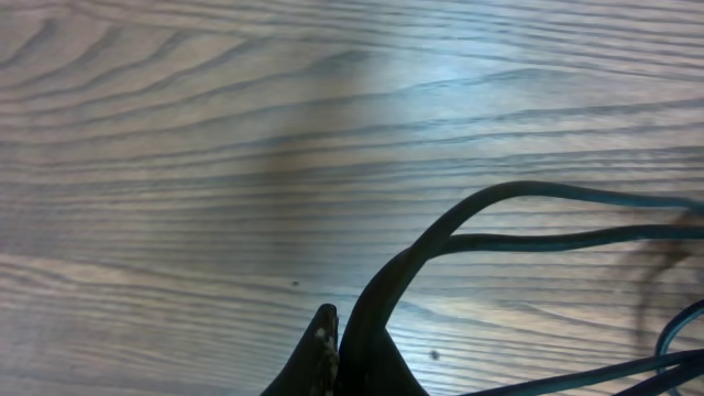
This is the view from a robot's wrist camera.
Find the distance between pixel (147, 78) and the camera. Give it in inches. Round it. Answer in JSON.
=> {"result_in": 7}
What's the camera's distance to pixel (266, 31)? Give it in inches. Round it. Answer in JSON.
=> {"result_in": 6}
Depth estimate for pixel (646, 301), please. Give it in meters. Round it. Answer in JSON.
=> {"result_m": 0.19}
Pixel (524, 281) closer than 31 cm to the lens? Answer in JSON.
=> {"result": true}
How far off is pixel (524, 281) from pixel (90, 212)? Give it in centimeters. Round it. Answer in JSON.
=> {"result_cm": 23}
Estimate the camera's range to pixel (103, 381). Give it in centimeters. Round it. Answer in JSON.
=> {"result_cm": 21}
